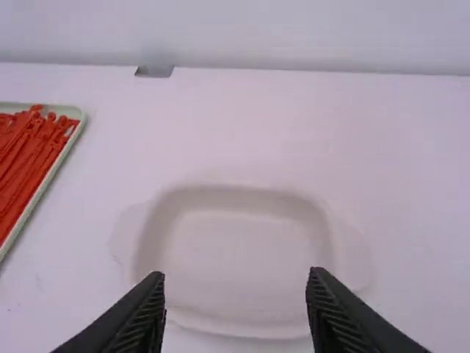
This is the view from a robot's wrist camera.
Distance from the jaw tips to the shallow white dish at column 236, row 249 along the approach axis?
A. 0.17 m
B. 0.04 m
C. 0.08 m
Answer: A.
In this wrist-cam shot, is the tray at column 72, row 112 on the left or the right side of the fingers?
A. left
B. right
Answer: A.
Along the gripper's pointing direction, would the tray at column 72, row 112 lie beyond a 0.59 m advance?
A. No
B. Yes
Answer: A.
